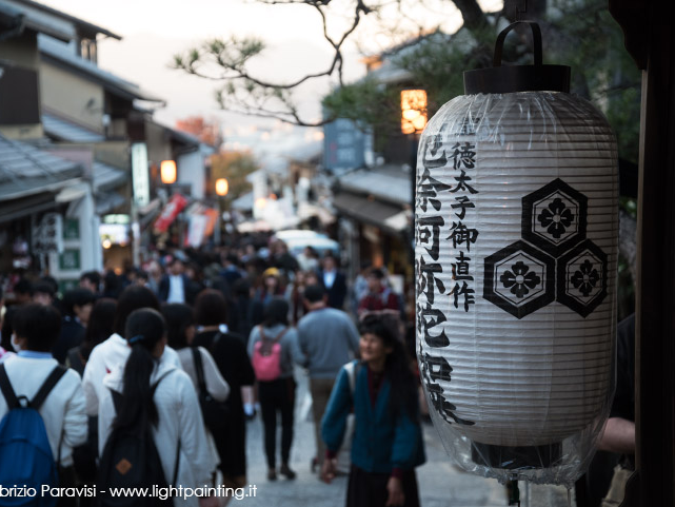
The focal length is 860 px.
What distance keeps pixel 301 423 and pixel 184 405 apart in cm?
791

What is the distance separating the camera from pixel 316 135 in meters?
74.4

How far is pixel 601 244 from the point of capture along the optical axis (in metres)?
2.99

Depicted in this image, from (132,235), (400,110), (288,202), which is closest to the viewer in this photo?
(400,110)

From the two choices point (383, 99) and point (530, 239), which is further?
point (383, 99)

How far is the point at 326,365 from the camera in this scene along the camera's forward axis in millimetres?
9617

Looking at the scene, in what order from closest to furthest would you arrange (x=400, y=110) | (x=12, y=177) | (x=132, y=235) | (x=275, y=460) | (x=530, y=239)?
(x=530, y=239)
(x=400, y=110)
(x=275, y=460)
(x=12, y=177)
(x=132, y=235)

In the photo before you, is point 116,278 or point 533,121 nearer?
point 533,121

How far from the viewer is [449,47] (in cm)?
653

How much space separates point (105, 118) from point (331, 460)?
81.1 feet

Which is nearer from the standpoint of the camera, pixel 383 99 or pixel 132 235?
pixel 383 99

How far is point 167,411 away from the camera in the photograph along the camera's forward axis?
5.02m

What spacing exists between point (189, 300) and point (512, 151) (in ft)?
38.4

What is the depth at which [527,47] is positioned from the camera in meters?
6.12

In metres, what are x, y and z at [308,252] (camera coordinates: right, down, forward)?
(-0.82, -0.03, 23.96)

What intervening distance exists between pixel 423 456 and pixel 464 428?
3314 mm

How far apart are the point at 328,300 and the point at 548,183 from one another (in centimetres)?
1313

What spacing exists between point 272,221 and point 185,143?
574 inches

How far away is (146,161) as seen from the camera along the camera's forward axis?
86.6ft

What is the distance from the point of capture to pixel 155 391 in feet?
16.5

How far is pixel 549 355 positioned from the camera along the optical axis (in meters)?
2.90

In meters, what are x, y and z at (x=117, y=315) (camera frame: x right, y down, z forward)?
(-1.56, 0.44, 6.05)

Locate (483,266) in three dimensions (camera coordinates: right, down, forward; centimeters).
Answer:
(50, 4, 292)
